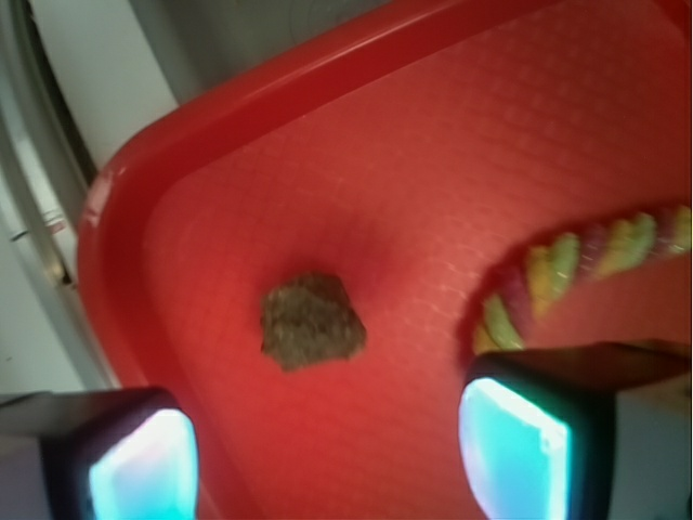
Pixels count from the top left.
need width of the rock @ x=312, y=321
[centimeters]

It measures about 3 cm.

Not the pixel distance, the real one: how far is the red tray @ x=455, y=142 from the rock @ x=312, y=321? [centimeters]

Looks like 8 cm.

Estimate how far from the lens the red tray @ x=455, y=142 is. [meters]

Somewhere near 0.13 m.

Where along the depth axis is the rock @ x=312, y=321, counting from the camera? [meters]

Around 0.11 m.

